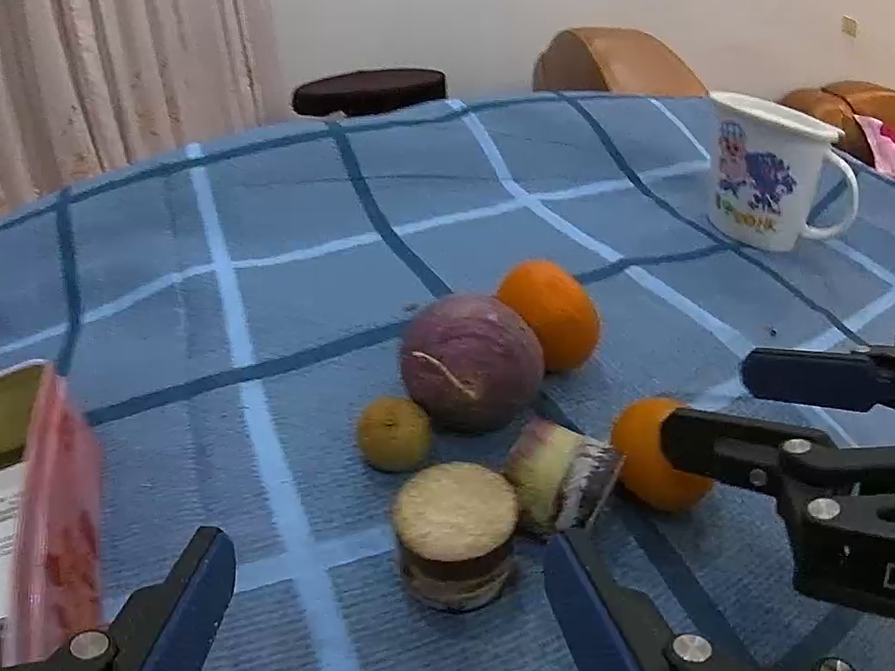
[INFO] width across the purple round fruit located at (471, 361): 4.7 cm.
[INFO] d(the dark stool located at (358, 93), the small yellow-green fruit located at (392, 428)): 194.6 cm.
[INFO] the small yellow-green fruit located at (392, 428) grasp width: 2.5 cm.
[INFO] lens-to-dark stool located at (358, 93) distance: 177.3 cm.
[INFO] camera-nearest of the white printed mug located at (771, 150) and the purple round fruit located at (471, 361): The purple round fruit.
